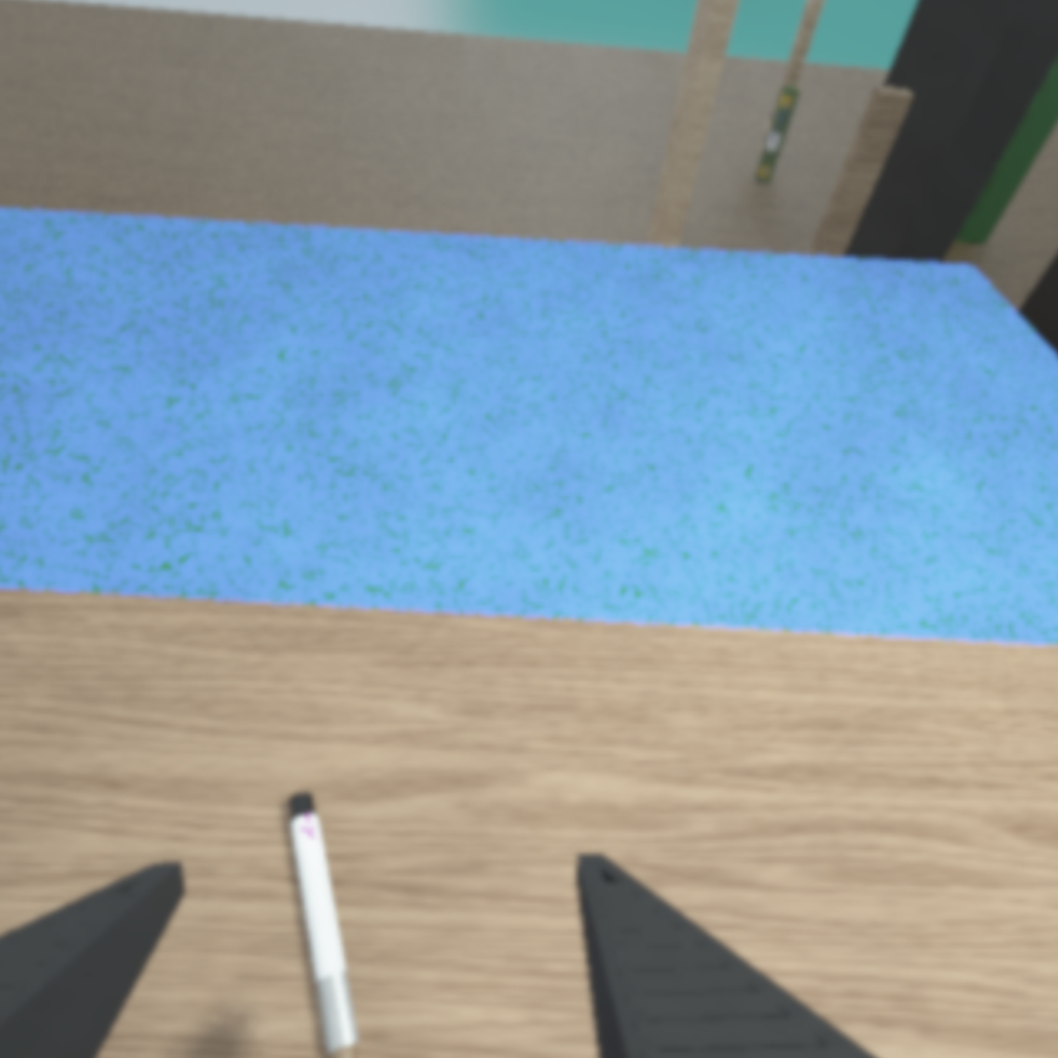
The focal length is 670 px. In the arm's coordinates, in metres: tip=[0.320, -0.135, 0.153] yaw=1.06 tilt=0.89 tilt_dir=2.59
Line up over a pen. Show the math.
Pen: pixel (325, 943)
Where the gripper would land if lowered vertically: (420, 989)
Gap right in the picture ≈ -0.028 m
Gap up in the picture ≈ 0.011 m
Picture right, in the arm's axes = (cos(yaw), sin(yaw)) = (cos(1.06), sin(1.06)) = (0.489, 0.872)
Picture up, in the arm's axes = (-sin(yaw), cos(yaw)) = (-0.872, 0.489)
Move = gap right × picture right + gap up × picture up = -0.028 × (0.489, 0.872) + 0.011 × (-0.872, 0.489) = (-0.023, -0.019) m
New position = tip + move = (0.320, -0.135) + (-0.023, -0.019) = (0.297, -0.154) m
Length of the move = √((-0.023)² + (-0.019)²) = 0.030 m
Lined up before the move (within 0.02 m)? 0.030 ≥ 0.02, so no
